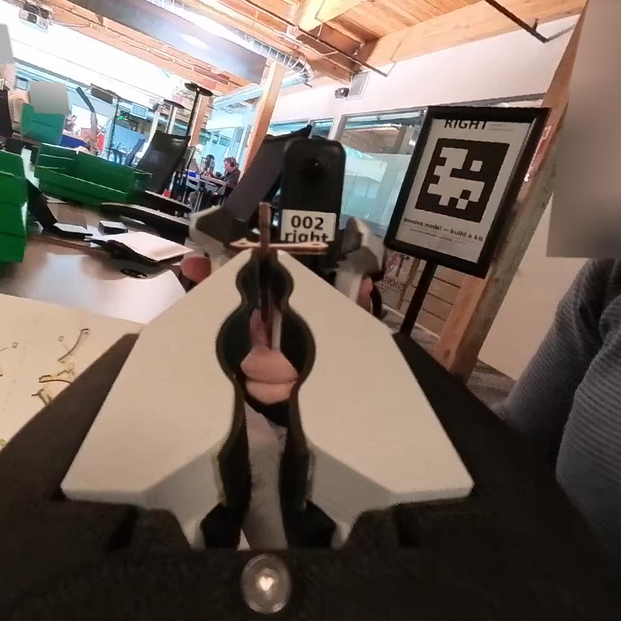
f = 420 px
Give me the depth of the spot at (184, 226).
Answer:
~91.4 cm
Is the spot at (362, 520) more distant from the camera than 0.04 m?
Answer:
Yes
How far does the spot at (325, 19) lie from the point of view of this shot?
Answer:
~491.0 cm
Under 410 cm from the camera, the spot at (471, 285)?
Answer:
Yes
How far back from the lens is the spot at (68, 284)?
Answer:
~41.9 cm
